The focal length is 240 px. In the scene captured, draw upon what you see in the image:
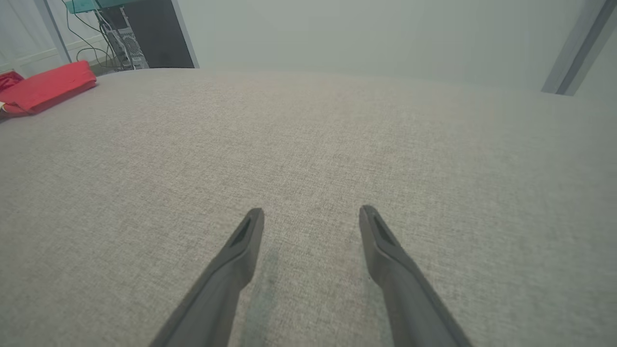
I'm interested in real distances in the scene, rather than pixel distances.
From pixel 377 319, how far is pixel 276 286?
0.042 meters

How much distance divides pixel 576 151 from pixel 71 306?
0.312 metres

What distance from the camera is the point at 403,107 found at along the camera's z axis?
0.223 meters

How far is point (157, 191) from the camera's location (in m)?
0.156

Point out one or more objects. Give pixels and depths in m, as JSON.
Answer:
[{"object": "garment", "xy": [48, 86], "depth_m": 0.329}]

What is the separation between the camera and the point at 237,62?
0.734 m

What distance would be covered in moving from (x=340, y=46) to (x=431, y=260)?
0.605 metres

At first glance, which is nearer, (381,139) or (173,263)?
(173,263)

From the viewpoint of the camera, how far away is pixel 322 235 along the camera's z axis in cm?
12.0

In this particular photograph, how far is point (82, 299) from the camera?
0.109 metres

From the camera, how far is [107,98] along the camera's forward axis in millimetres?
315

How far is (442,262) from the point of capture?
0.105 metres

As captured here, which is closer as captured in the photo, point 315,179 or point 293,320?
point 293,320

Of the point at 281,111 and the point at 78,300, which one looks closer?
the point at 78,300

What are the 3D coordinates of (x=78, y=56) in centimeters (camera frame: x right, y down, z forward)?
(-131.5, -66.8, 130.5)

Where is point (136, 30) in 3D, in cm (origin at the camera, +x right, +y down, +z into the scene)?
(-74.4, -61.7, 100.1)

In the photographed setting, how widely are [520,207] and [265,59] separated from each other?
0.708 m

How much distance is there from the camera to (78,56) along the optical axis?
4.278ft
